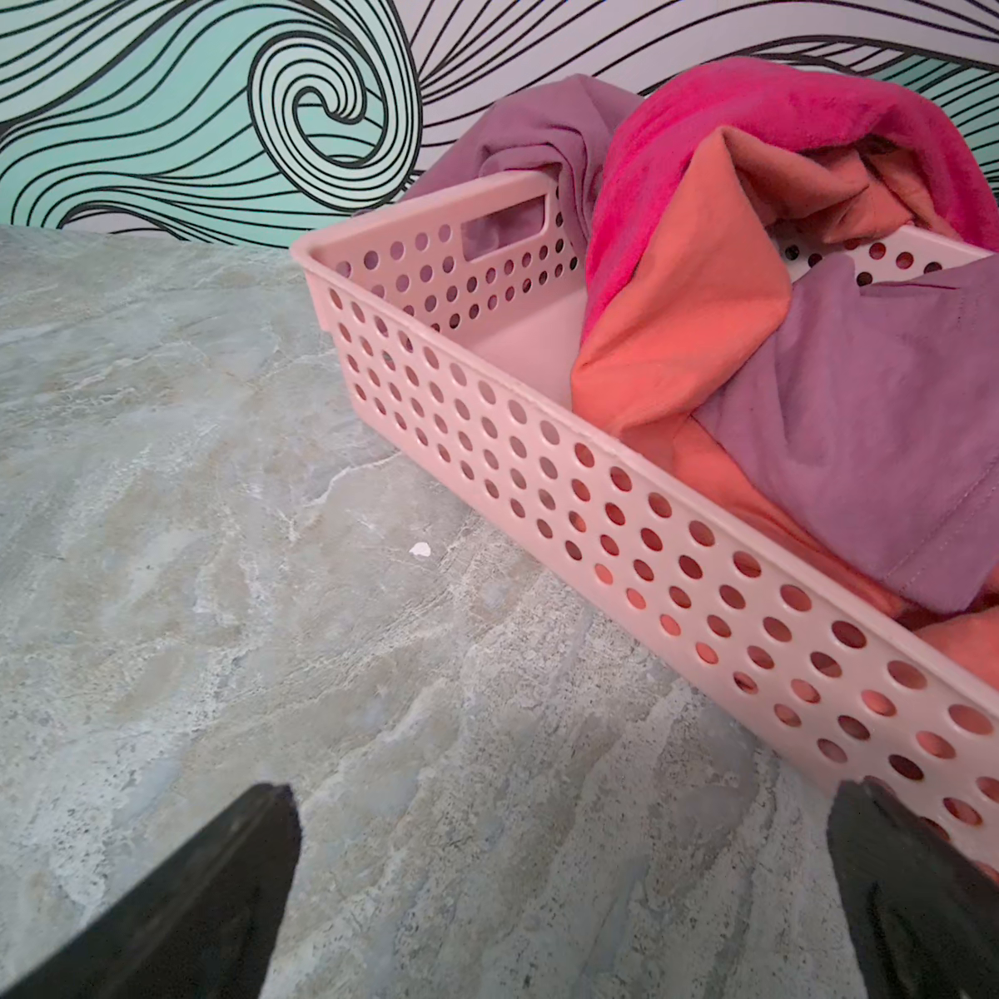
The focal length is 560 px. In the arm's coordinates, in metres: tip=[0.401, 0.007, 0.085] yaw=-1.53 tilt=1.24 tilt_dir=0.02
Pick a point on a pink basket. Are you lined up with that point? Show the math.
Pink basket: pixel (606, 519)
Spot straight below the gripper: (535, 918)
Offset right in the image ≈ 0.019 m
Offset up in the image ≈ 0.091 m
Image right, in the arm's axes = (cos(yaw), sin(yaw)) = (cos(-1.53), sin(-1.53)) = (0.041, -0.999)
Image up, in the arm's axes = (-sin(yaw), cos(yaw)) = (0.999, 0.041)
Move = offset right × image right + offset up × image up = 0.019 × (0.041, -0.999) + 0.091 × (0.999, 0.041) = (0.092, -0.015) m
Target = tip + move = (0.401, 0.007) + (0.092, -0.015) = (0.493, -0.008) m
Length of the move = √(0.092² + (-0.015)²) = 0.093 m
Lined up (within 0.02 m)? 0.093 ≥ 0.02, so no
